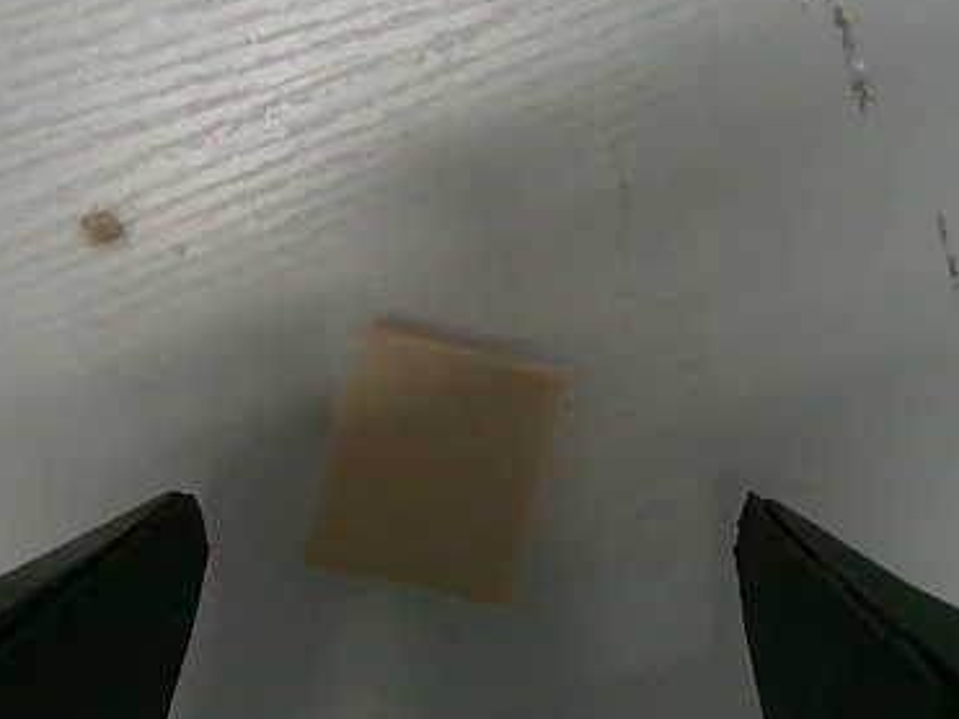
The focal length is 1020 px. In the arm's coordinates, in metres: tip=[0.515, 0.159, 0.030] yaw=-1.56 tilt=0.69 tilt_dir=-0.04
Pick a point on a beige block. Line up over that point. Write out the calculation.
Beige block: at (440, 428)
Spot straight below the gripper: (469, 523)
Gap right in the picture ≈ -0.004 m
Gap up in the picture ≈ 0.016 m
Picture right, in the arm's axes = (cos(yaw), sin(yaw)) = (cos(-1.56), sin(-1.56)) = (0.011, -1.000)
Picture up, in the arm's axes = (-sin(yaw), cos(yaw)) = (1.000, 0.011)
Move = gap right × picture right + gap up × picture up = -0.004 × (0.011, -1.000) + 0.016 × (1.000, 0.011) = (0.016, 0.004) m
New position = tip + move = (0.515, 0.159) + (0.016, 0.004) = (0.531, 0.163) m
Distance to move = √(0.016² + 0.004²) = 0.016 m
Lined up before the move (within 0.02 m)? 0.016 < 0.02, so yes
